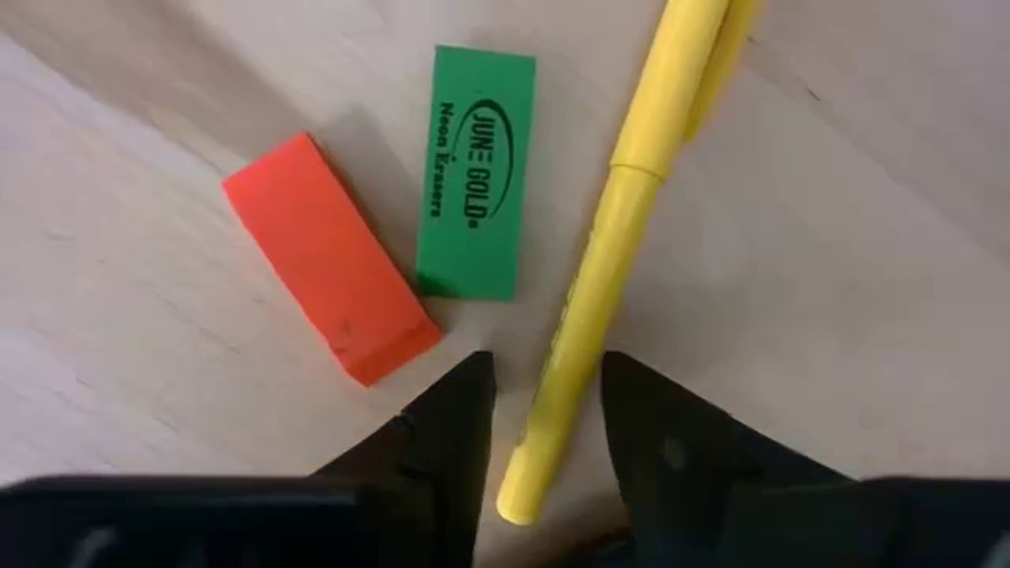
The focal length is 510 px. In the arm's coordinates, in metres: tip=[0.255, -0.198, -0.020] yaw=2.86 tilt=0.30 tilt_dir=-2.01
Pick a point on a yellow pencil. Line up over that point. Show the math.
Yellow pencil: at (608, 270)
Going straight down, the gripper lands at: (555, 377)
Gap right in the image ≈ 0.008 m
Gap up in the image ≈ 0.023 m
Image right, in the arm's axes = (cos(yaw), sin(yaw)) = (cos(2.86), sin(2.86)) = (-0.961, 0.278)
Image up, in the arm's axes = (-sin(yaw), cos(yaw)) = (-0.278, -0.961)
Move = gap right × image right + gap up × image up = 0.008 × (-0.961, 0.278) + 0.023 × (-0.278, -0.961) = (-0.014, -0.020) m
New position = tip + move = (0.255, -0.198) + (-0.014, -0.020) = (0.241, -0.218) m
Distance to move = √((-0.014)² + (-0.020)²) = 0.024 m
Lined up already (within 0.02 m)? 0.024 ≥ 0.02, so no
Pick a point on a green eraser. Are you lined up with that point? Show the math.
Green eraser: at (472, 193)
Going straight down, the gripper lands at: (555, 377)
Gap right in the image ≈ -0.017 m
Gap up in the image ≈ 0.038 m
Image right, in the arm's axes = (cos(yaw), sin(yaw)) = (cos(2.86), sin(2.86)) = (-0.961, 0.278)
Image up, in the arm's axes = (-sin(yaw), cos(yaw)) = (-0.278, -0.961)
Move = gap right × image right + gap up × image up = -0.017 × (-0.961, 0.278) + 0.038 × (-0.278, -0.961) = (0.006, -0.041) m
New position = tip + move = (0.255, -0.198) + (0.006, -0.041) = (0.261, -0.239) m
Distance to move = √(0.006² + (-0.041)²) = 0.041 m
Lined up (within 0.02 m)? 0.041 ≥ 0.02, so no
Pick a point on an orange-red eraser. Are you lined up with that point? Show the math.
Orange-red eraser: at (329, 257)
Going straight down, the gripper lands at: (555, 377)
Gap right in the image ≈ -0.044 m
Gap up in the image ≈ 0.026 m
Image right, in the arm's axes = (cos(yaw), sin(yaw)) = (cos(2.86), sin(2.86)) = (-0.961, 0.278)
Image up, in the arm's axes = (-sin(yaw), cos(yaw)) = (-0.278, -0.961)
Move = gap right × image right + gap up × image up = -0.044 × (-0.961, 0.278) + 0.026 × (-0.278, -0.961) = (0.035, -0.037) m
New position = tip + move = (0.255, -0.198) + (0.035, -0.037) = (0.290, -0.235) m
Distance to move = √(0.035² + (-0.037)²) = 0.051 m
Lined up (within 0.02 m)? 0.051 ≥ 0.02, so no
